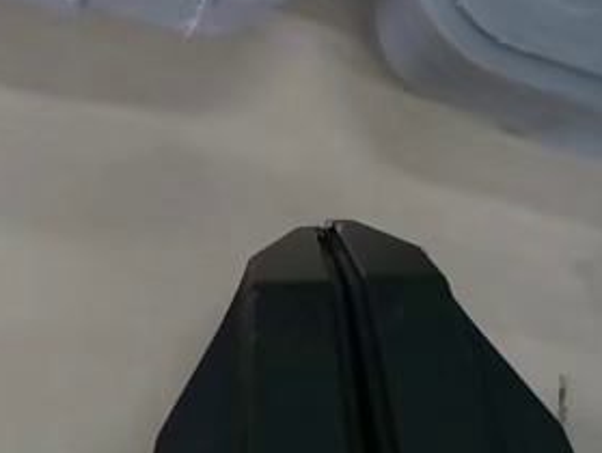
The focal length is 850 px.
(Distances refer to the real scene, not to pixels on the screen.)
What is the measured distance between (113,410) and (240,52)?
0.167ft

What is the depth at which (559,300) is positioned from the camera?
0.126 m

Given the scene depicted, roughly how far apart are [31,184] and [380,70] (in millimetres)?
52

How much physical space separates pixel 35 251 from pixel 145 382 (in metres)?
0.022

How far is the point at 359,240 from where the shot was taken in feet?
0.308

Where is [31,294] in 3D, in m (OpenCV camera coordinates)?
(-0.034, 0.009, 0.105)

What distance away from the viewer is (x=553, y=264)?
0.127 meters

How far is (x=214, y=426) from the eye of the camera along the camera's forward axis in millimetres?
66

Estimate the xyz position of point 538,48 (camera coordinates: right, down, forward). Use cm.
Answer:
(3.0, -2.3, 10.8)

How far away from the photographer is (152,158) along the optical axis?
0.368 feet

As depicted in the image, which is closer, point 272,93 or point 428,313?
point 428,313

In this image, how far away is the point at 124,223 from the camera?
11.0 cm

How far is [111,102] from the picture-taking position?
112 mm

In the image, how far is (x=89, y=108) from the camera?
0.111 metres

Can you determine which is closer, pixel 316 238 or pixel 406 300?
pixel 406 300

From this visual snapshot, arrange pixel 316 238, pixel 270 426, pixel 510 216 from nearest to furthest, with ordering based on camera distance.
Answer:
pixel 270 426 → pixel 316 238 → pixel 510 216

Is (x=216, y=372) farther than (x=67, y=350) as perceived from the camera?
No

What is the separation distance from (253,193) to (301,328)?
47mm

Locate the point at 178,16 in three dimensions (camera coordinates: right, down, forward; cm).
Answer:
(-1.5, -2.5, 10.0)

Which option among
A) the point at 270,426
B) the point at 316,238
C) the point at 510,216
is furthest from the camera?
the point at 510,216

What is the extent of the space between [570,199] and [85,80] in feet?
0.240

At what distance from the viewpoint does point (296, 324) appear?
7.1 cm
